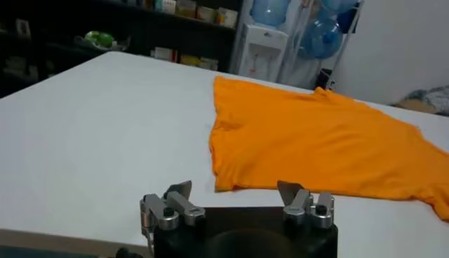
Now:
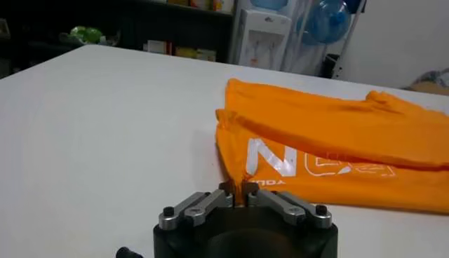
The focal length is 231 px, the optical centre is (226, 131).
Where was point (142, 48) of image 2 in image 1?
[149, 53]
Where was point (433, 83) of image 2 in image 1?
[421, 101]
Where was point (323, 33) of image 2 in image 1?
[317, 49]
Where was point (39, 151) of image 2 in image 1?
[89, 124]
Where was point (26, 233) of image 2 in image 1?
[92, 166]
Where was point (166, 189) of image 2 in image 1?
[175, 153]
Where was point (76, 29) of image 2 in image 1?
[90, 33]
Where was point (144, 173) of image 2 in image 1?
[160, 143]
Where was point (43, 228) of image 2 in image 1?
[101, 165]
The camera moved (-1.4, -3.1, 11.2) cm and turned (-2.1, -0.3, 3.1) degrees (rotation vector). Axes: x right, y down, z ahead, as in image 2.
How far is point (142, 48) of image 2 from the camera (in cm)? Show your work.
In image 1: (149, 53)
Lens distortion: small
With the camera's turn undone = (149, 53) rotated by (2.1, 0.3, -3.1) degrees = (145, 48)
Parallax in x = 145 − 142 = 3 px, too small to triangulate
Depth ≈ 180.9 cm
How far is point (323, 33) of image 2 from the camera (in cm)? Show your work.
In image 1: (317, 49)
Lens distortion: small
With the camera's turn undone = (317, 49) rotated by (2.1, 0.3, -3.1) degrees = (315, 34)
Parallax in x = 315 − 323 = -8 px, too small to triangulate
Depth ≈ 147.9 cm
